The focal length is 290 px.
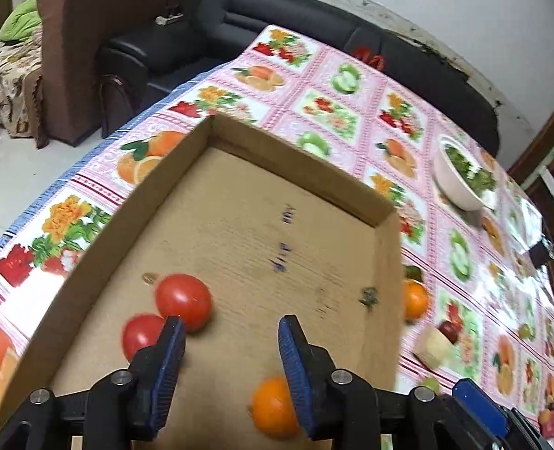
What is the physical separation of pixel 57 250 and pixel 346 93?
47.1cm

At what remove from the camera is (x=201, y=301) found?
154mm

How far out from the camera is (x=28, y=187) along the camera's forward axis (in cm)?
93.7

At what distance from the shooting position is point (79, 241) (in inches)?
6.64

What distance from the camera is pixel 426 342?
21.0cm

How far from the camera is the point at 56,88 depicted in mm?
870

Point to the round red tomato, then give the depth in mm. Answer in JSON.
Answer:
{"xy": [183, 301], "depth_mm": 147}

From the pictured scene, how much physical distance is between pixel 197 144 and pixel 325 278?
0.529 feet

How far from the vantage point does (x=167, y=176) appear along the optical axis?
0.686 ft

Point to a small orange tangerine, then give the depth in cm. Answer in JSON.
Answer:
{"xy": [273, 408], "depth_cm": 12.7}

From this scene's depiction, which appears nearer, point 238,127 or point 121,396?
point 121,396

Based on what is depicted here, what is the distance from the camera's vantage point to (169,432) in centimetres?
12.2

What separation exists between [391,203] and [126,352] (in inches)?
10.08

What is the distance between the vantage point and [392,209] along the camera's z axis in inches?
10.59

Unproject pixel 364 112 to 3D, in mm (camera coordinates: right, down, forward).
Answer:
(154, -192, 445)

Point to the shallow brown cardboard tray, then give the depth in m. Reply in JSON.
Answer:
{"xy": [171, 177], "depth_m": 0.215}

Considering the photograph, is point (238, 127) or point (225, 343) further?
point (238, 127)

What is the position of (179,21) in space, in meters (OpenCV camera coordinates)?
(-0.451, -1.082, 1.153)

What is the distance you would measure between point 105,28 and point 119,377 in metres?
1.379

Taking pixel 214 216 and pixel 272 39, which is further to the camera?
pixel 272 39
